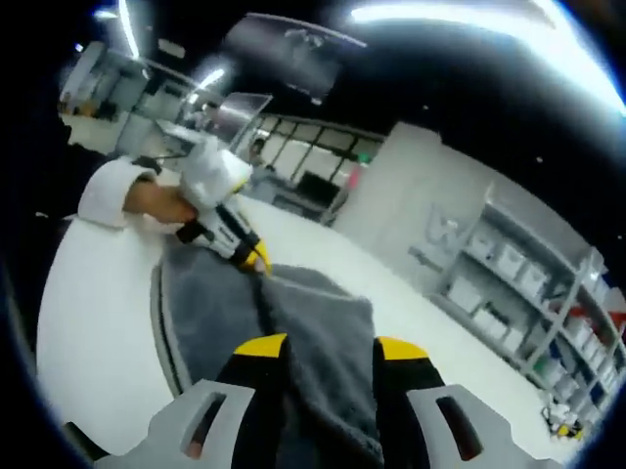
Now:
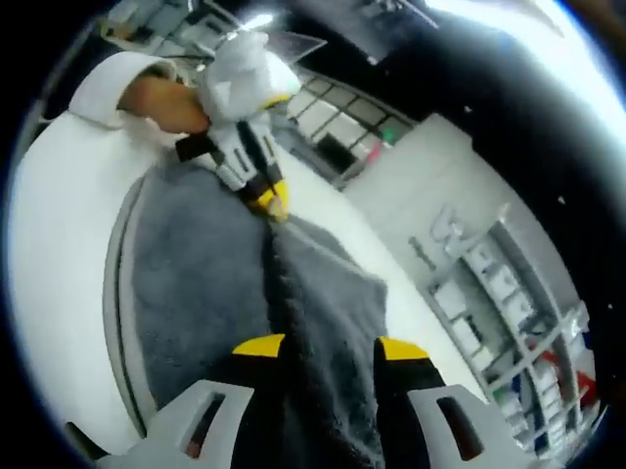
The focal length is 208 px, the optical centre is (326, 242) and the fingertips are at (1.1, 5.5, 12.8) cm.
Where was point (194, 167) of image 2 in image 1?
[194, 247]
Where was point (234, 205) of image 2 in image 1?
[229, 270]
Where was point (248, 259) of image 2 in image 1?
[246, 305]
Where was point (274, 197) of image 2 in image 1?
[257, 256]
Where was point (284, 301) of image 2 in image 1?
[275, 329]
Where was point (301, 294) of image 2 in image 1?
[288, 322]
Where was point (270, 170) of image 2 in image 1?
[249, 237]
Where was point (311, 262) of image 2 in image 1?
[291, 298]
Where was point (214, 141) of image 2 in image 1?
[203, 224]
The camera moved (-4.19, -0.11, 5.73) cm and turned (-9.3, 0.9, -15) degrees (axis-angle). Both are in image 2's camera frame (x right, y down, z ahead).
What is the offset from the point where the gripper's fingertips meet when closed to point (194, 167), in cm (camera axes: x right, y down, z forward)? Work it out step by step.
Match in image 1: (194, 247)
Lens distortion: too large to triangulate
Estimated depth ≈ 15.1 cm
Right of the camera ≈ -12.0 cm
Down from the camera ≈ -6.8 cm
From the fingertips = (right, down, depth) - fingertips = (-12.0, -6.8, 15.1) - (1.1, 5.5, 12.8) = (-13.1, -12.3, 2.3) cm
Would closing now pinch that exact spot? no
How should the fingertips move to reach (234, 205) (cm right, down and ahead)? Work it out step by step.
Match in image 1: (229, 270)
Lens distortion: too large to triangulate
Estimated depth ≈ 16.7 cm
Right of the camera ≈ -8.1 cm
Down from the camera ≈ -3.3 cm
From the fingertips = (right, down, depth) - fingertips = (-8.1, -3.3, 16.7) - (1.1, 5.5, 12.8) = (-9.2, -8.8, 3.9) cm
Would closing now pinch that exact spot? no
